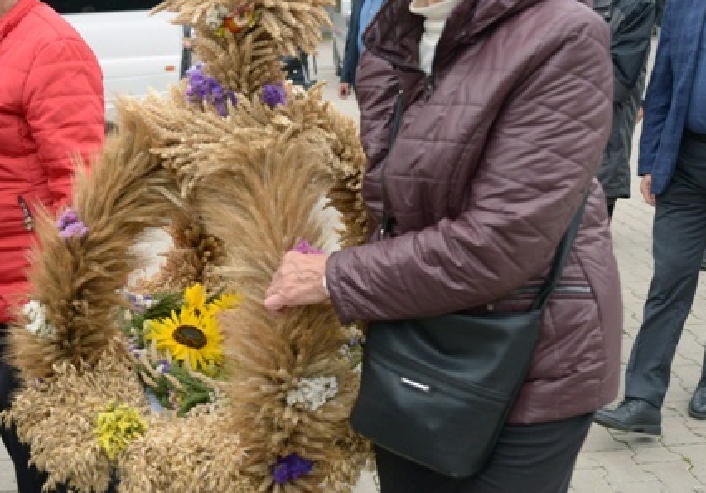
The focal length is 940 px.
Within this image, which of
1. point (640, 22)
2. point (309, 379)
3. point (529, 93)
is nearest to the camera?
point (529, 93)

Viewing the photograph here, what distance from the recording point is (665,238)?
3924 mm

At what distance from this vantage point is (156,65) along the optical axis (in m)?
12.0

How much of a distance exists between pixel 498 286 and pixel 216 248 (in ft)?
4.08

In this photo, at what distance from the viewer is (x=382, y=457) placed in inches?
85.3

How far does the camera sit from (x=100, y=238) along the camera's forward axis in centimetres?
227

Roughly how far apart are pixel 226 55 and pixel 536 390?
3.34ft

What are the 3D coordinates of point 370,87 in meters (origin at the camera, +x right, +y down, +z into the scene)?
(0.04, -0.35, 2.06)

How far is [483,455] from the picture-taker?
6.03ft

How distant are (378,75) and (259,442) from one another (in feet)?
2.77

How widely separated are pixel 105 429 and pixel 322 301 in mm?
653

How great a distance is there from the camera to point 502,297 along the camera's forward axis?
5.90 ft

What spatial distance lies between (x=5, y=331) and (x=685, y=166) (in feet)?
8.79

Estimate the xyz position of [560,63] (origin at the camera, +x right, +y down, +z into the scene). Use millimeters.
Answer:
(372, -326, 1664)

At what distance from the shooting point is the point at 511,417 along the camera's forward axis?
1.86 meters

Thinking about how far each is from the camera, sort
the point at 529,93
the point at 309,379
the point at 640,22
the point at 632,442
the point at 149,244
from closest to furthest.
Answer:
the point at 529,93
the point at 309,379
the point at 149,244
the point at 632,442
the point at 640,22

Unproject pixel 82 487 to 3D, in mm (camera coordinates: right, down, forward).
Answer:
(-633, 562, 2232)

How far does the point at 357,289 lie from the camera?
5.95ft

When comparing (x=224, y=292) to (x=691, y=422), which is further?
(x=691, y=422)

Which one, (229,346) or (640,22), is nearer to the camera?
(229,346)

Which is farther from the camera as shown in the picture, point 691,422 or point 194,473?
point 691,422

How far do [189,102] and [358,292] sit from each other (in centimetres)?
73

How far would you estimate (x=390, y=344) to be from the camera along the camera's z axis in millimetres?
1883
